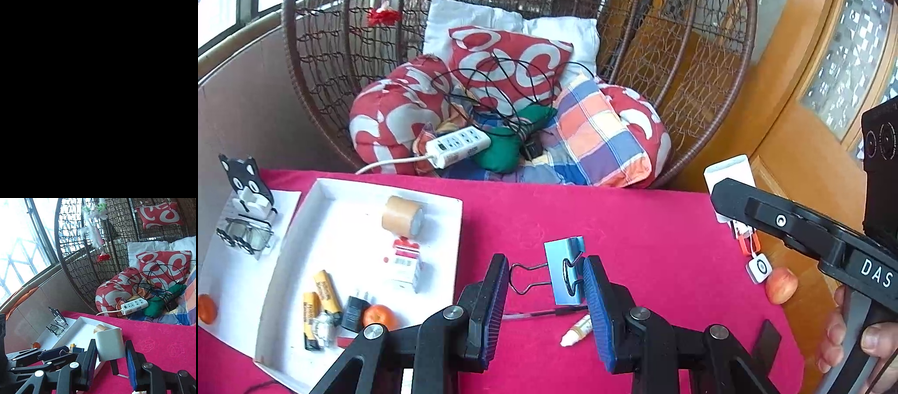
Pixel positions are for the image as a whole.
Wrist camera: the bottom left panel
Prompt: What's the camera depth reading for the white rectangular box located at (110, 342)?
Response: 97 millimetres

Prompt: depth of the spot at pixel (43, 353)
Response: 178 millimetres

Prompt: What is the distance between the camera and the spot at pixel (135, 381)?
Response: 57 millimetres

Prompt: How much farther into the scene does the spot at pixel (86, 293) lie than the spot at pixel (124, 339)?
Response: 262 millimetres

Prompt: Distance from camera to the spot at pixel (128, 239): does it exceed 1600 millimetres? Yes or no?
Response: no

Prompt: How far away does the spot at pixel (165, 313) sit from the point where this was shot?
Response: 492 millimetres

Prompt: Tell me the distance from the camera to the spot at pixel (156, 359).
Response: 307 millimetres

